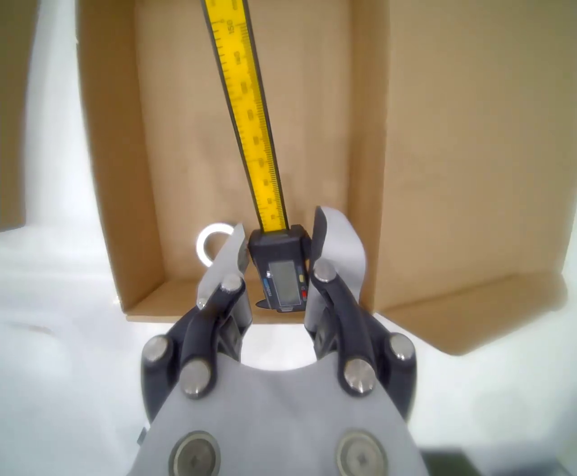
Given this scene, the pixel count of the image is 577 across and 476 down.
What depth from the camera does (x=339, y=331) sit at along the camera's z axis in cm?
6.8

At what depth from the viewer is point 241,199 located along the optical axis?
0.219 metres

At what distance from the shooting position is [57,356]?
10.73 inches

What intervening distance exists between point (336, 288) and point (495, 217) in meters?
0.196

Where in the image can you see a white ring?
[210, 244]

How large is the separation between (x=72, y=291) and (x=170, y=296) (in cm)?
14.8

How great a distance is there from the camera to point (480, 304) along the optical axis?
170 mm

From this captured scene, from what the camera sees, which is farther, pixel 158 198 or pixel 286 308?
pixel 158 198

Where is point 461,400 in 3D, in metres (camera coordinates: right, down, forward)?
(0.244, 0.236, 0.274)

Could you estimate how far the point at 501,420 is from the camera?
28.5 centimetres

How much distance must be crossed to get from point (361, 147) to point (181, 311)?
0.212 meters

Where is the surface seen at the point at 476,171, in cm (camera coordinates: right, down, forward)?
(15.4, -4.7, 16.6)

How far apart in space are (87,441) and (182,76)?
0.559 meters

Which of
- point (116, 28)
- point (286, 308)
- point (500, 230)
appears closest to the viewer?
point (286, 308)

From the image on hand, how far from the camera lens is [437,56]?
0.133 m

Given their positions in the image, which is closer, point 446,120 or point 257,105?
point 257,105

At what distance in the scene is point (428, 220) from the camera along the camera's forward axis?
16.4 cm

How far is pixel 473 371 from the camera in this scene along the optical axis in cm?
26.3
